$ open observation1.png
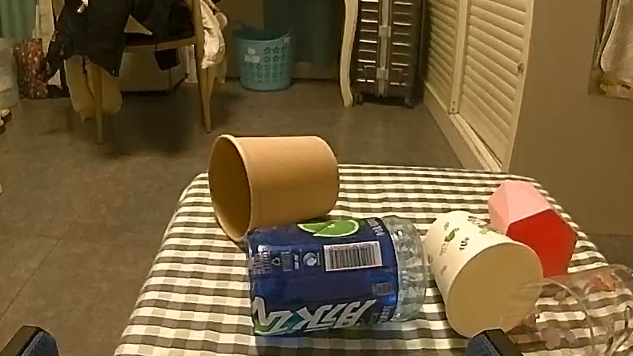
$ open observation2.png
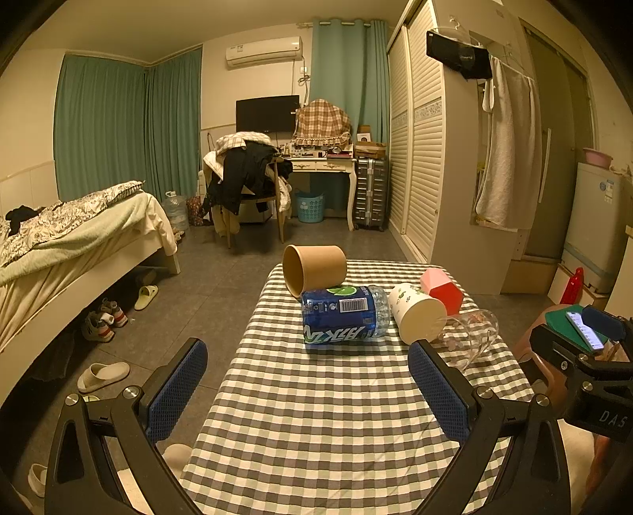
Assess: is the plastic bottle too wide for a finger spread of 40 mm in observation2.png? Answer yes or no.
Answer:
yes
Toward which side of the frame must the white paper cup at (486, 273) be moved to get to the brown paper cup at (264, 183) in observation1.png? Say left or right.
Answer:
left
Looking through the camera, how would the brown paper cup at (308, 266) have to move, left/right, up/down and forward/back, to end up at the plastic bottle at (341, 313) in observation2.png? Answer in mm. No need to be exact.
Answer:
right: 39 mm; down: 57 mm; back: 93 mm
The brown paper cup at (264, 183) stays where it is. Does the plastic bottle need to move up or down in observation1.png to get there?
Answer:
up
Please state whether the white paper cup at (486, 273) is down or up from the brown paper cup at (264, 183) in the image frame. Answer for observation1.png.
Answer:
down
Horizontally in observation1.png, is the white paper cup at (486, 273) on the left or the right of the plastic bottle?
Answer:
right
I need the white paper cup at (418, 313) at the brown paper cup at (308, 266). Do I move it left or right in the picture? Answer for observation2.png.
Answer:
left
